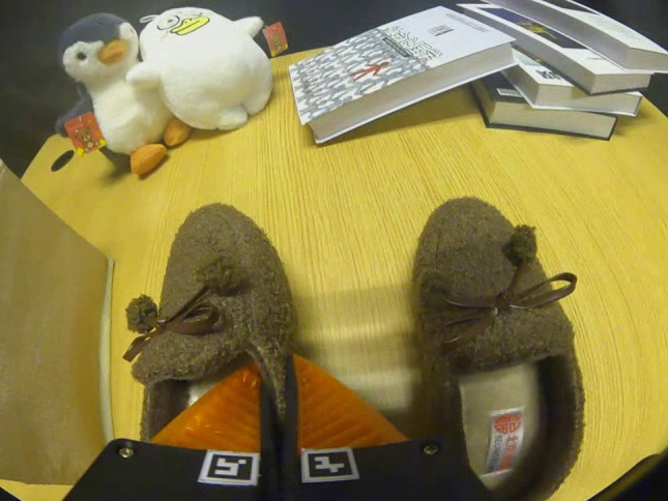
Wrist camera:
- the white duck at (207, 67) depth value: 0.301 m.
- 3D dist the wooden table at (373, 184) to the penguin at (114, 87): 0.310 m.
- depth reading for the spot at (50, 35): 0.376 m.
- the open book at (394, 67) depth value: 0.294 m.
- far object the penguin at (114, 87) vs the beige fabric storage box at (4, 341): The penguin.
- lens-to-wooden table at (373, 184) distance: 0.293 m.
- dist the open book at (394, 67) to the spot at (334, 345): 0.299 m.
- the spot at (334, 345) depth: 0.231 m.
